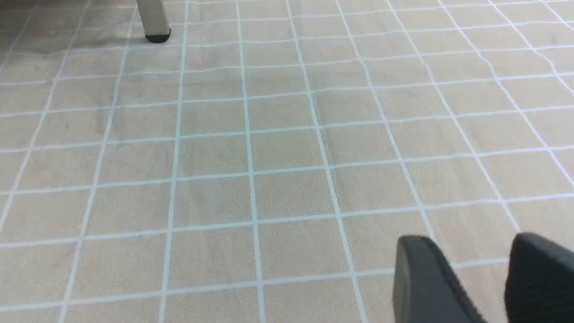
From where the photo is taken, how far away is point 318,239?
10.91 inches

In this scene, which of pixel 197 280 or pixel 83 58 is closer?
pixel 197 280

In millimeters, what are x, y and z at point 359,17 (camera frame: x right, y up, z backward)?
(68, 136, -460)

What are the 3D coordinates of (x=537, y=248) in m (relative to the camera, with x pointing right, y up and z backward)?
(0.055, -0.019, -0.110)

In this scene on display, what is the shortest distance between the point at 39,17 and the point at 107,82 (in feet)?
0.489

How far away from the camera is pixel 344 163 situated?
0.320 m

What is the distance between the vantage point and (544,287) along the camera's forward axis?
0.107 m

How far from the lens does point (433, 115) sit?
0.355 m

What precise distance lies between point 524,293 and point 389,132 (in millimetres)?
233

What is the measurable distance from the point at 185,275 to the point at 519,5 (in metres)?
0.403

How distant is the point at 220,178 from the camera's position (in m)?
0.311

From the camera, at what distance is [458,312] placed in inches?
3.30

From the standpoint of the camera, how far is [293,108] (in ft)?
1.187

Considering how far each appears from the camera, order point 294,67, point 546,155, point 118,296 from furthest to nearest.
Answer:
point 294,67 > point 546,155 > point 118,296

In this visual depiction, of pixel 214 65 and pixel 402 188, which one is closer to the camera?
pixel 402 188

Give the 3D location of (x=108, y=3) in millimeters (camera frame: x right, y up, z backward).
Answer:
(-182, 161, -487)

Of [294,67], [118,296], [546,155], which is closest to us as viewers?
[118,296]

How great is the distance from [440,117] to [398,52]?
8.8 cm

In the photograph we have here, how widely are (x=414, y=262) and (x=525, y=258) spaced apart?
1.21 inches

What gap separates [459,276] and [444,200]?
52 mm

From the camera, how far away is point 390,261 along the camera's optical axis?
26.7 centimetres

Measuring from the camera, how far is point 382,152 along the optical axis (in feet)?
1.074
